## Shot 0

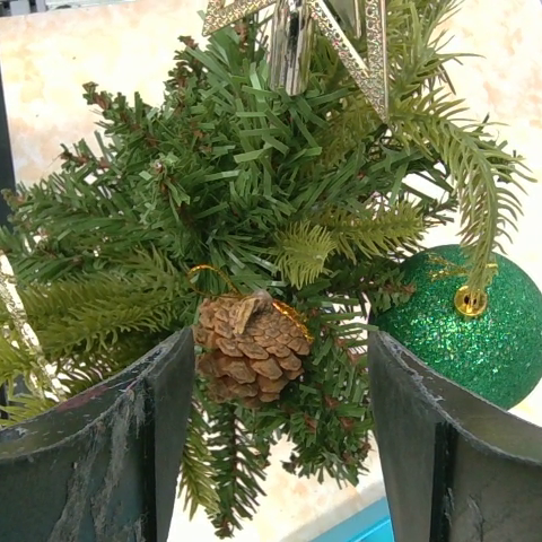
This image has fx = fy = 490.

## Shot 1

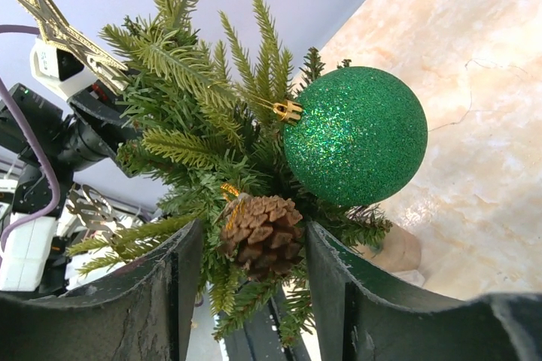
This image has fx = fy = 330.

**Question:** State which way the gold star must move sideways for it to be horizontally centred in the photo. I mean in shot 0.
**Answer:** left

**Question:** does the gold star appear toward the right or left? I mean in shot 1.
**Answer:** left

